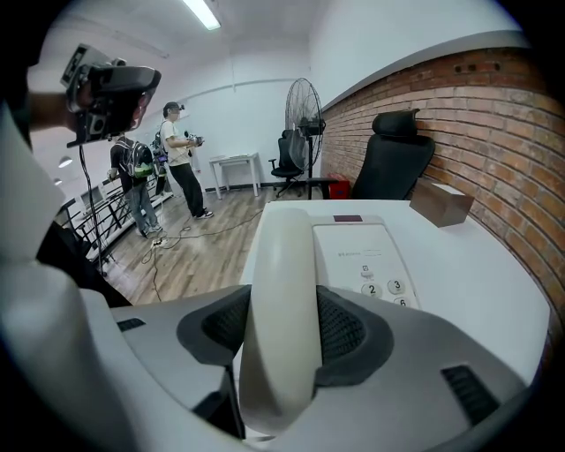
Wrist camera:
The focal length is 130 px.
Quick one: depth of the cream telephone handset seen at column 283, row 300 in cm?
8.1
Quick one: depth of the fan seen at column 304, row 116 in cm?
92.4
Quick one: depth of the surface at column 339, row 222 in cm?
16.7
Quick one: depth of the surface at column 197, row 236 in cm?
154.5
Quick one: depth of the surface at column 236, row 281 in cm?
100.8
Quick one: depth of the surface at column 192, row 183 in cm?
166.6
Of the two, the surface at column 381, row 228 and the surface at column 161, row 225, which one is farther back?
surface at column 161, row 225
